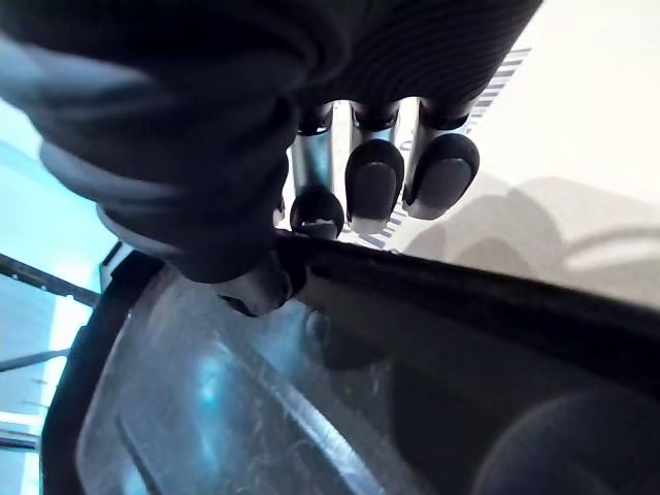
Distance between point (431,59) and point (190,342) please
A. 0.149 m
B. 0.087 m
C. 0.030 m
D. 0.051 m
A.
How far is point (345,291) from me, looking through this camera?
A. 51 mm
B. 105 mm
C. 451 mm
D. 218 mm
B.
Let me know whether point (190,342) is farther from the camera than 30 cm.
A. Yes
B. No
B.
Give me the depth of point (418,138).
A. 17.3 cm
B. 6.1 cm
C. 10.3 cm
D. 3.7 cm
C.
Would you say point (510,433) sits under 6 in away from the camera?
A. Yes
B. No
A.
